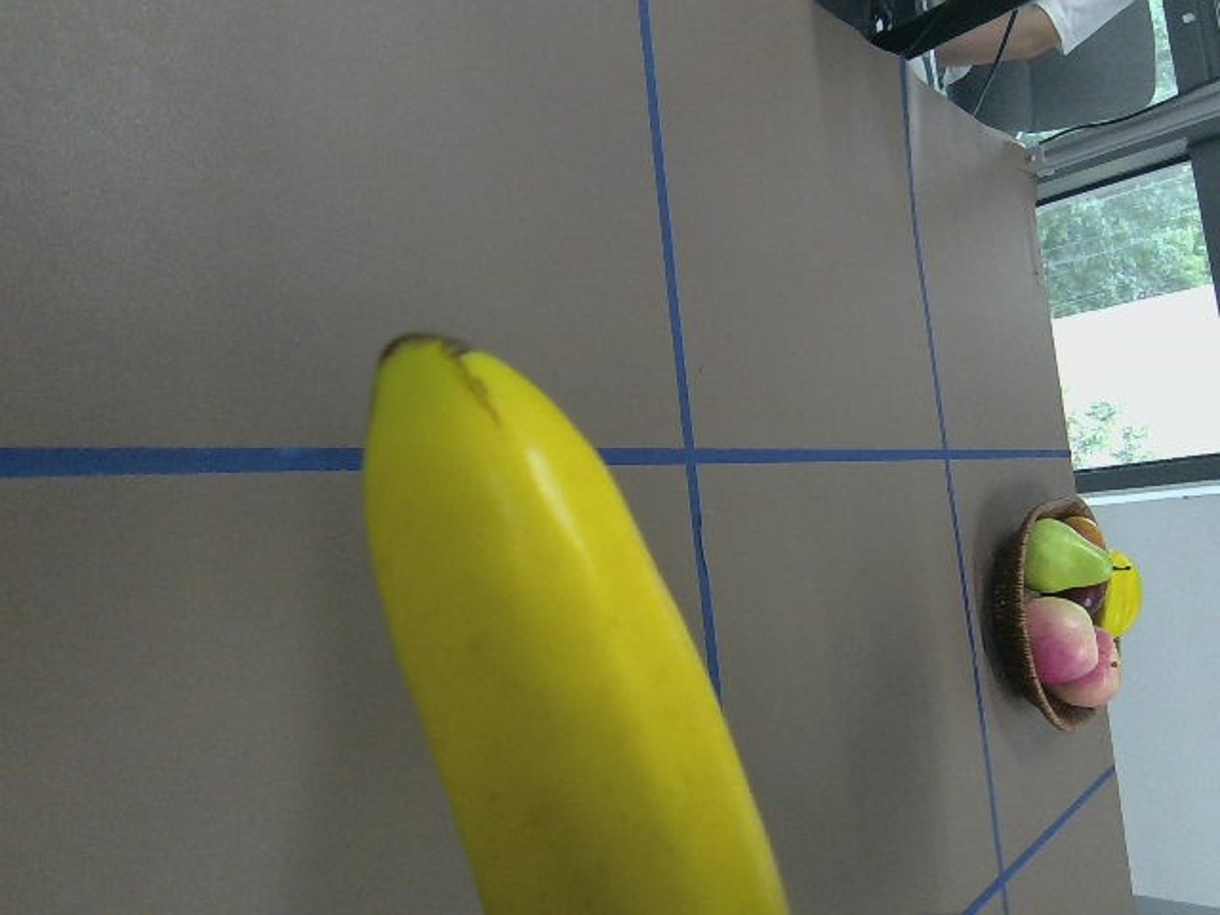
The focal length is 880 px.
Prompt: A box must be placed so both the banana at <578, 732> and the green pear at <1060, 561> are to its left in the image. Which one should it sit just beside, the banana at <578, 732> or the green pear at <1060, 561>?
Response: the green pear

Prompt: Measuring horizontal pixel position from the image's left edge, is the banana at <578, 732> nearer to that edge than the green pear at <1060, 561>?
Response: yes

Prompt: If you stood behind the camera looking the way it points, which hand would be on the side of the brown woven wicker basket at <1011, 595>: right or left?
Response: right

